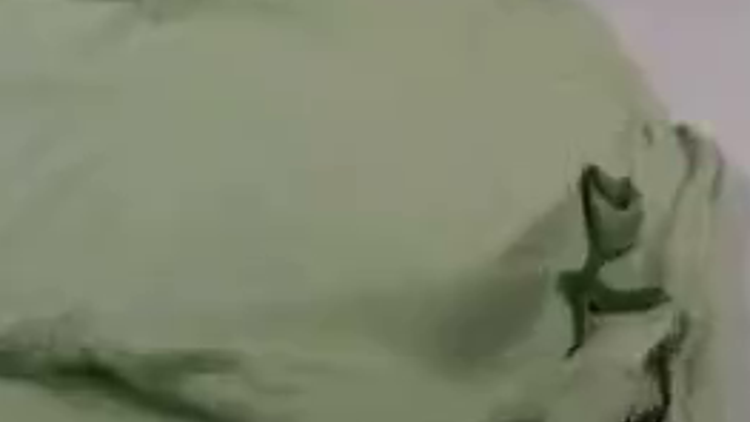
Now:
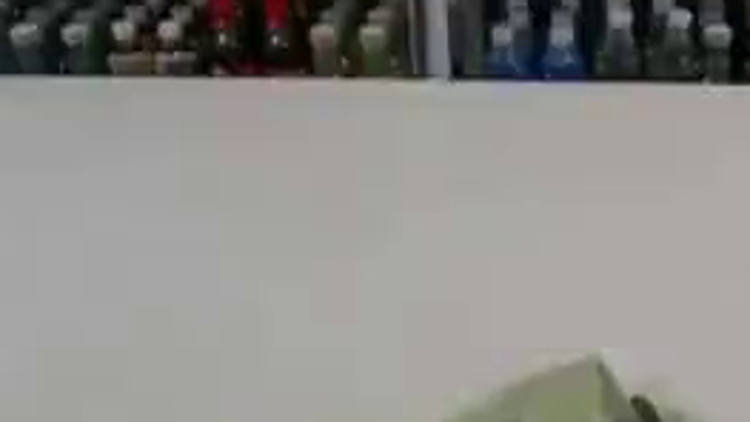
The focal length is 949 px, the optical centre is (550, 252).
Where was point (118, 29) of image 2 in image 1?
out of view
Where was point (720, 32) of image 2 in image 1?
out of view
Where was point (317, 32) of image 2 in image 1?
out of view
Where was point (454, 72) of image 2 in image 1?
out of view
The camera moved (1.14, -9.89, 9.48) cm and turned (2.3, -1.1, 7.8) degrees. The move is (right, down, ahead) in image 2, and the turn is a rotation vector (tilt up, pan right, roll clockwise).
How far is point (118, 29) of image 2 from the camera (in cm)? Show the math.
Match in image 1: out of view, so can't triangulate
Depth by eye ≈ 132.6 cm
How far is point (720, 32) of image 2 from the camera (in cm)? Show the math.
Match in image 1: out of view, so can't triangulate
Depth by eye ≈ 130.7 cm
